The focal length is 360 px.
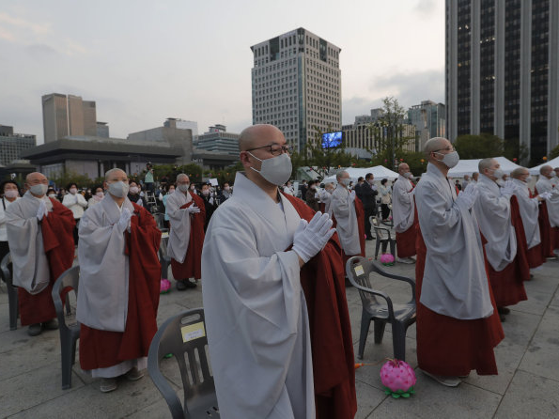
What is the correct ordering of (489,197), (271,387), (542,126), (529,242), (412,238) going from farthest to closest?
(542,126) → (412,238) → (529,242) → (489,197) → (271,387)

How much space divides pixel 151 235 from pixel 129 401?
1540 mm

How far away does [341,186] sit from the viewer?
25.0ft

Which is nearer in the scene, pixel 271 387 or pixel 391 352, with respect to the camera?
pixel 271 387

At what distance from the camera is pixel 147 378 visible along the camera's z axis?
3.61 metres

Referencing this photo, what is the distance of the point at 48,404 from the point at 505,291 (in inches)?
206

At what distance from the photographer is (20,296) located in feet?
15.4

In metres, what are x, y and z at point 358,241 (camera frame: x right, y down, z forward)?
(1.60, 0.66, 7.33)

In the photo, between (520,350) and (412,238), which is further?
(412,238)

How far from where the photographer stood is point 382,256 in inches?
329

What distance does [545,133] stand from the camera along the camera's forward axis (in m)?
78.1

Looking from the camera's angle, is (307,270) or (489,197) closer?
(307,270)

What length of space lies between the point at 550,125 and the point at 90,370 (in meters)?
96.6

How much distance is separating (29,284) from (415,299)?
183 inches

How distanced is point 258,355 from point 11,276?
5190 millimetres

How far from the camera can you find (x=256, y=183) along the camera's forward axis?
6.30ft

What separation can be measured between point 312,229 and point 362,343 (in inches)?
104

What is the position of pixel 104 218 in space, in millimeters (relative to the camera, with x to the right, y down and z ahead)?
(-1763, 89, 3636)

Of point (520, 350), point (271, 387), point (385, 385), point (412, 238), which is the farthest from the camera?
point (412, 238)

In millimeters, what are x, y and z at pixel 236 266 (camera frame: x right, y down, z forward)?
(-187, 246, 1563)

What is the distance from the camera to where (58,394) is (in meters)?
3.35

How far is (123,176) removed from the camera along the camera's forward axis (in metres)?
3.83

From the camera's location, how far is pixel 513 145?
6586cm
